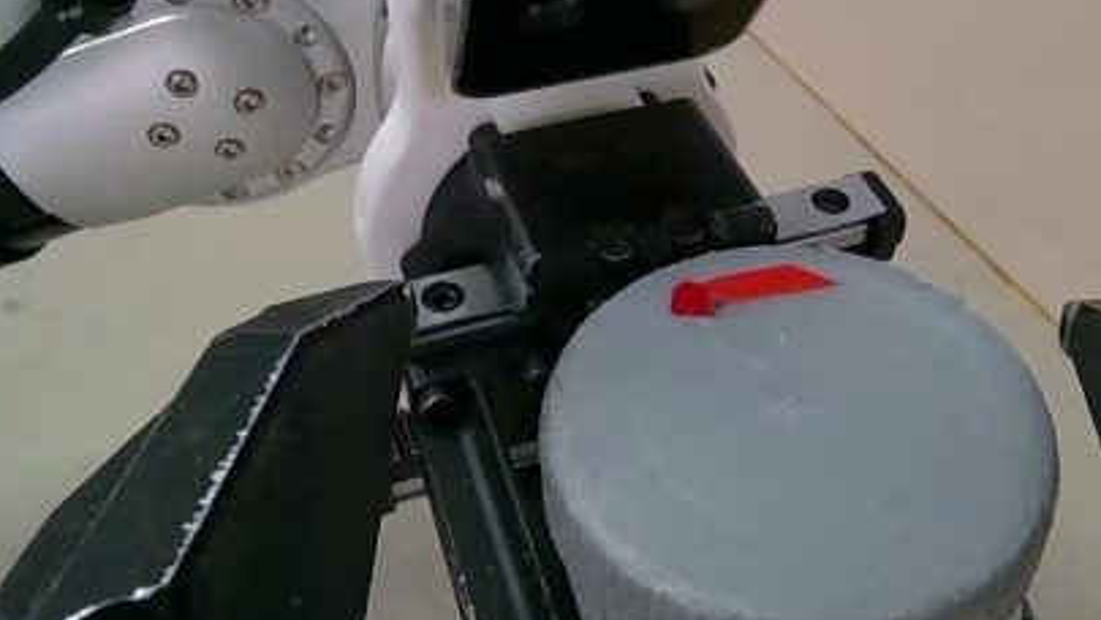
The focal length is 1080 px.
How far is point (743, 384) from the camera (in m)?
0.10
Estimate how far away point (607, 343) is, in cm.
10.8
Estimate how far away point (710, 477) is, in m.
0.09
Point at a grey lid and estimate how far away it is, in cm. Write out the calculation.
Pixel: (800, 436)
Endpoints: (547, 473), (1056, 473)
Apparent span = 1056 − 547 = 509 px
Physical span ≈ 4.5 cm
Depth = focal length × physical span / apparent span = 1080 × 4.5 / 509 = 9.5 cm
